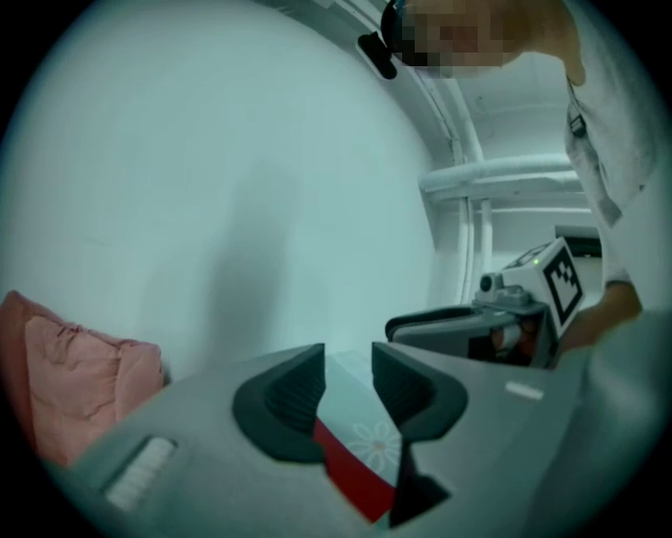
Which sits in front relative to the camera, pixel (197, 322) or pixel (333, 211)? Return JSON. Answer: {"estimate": "pixel (197, 322)"}
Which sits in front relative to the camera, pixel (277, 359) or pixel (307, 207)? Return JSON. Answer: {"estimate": "pixel (277, 359)"}
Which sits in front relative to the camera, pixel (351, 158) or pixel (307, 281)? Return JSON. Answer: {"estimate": "pixel (307, 281)"}
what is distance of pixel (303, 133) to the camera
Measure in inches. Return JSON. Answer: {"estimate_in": 19.9}
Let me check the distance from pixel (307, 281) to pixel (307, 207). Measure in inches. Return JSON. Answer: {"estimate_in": 10.6}
